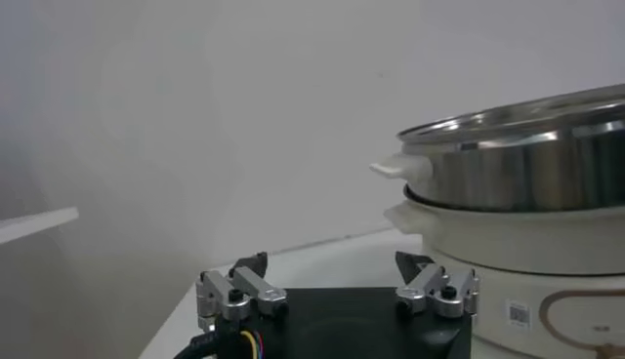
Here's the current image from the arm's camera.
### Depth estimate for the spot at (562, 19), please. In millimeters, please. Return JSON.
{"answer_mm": 648}

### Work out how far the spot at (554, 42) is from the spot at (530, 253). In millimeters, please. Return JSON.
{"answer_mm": 613}

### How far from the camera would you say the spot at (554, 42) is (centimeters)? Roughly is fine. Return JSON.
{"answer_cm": 66}

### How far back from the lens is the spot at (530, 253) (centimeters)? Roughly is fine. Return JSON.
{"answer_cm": 26}

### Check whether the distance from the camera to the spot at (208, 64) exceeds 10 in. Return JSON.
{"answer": true}

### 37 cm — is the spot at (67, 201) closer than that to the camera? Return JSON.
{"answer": false}

